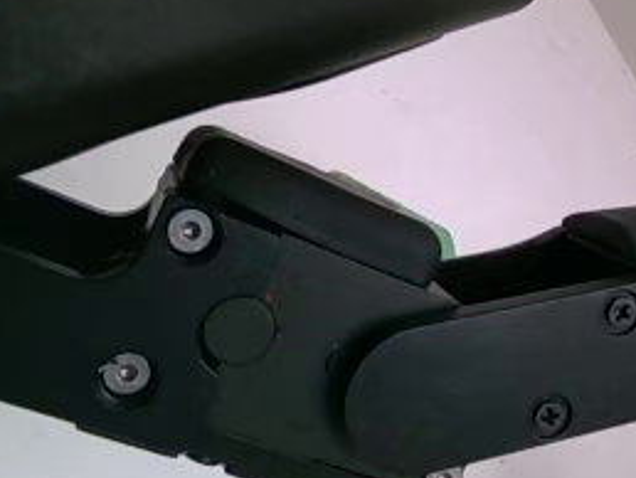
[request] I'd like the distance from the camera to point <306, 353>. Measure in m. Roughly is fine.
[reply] 0.08 m
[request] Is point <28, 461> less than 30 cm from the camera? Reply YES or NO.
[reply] YES
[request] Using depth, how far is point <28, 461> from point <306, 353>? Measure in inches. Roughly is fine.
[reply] 5 in
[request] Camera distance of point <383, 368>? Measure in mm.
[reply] 83 mm
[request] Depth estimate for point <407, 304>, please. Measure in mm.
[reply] 85 mm
